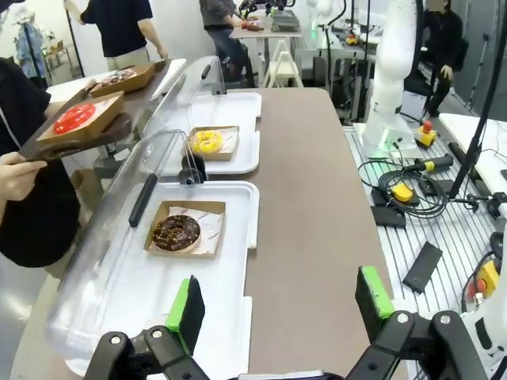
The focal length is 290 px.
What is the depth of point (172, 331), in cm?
10.5
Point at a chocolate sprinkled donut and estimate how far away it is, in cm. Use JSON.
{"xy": [177, 233], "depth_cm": 52.7}
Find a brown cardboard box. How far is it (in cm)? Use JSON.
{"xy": [220, 156], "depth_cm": 71.5}
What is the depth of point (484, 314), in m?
0.340
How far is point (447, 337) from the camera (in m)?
0.078
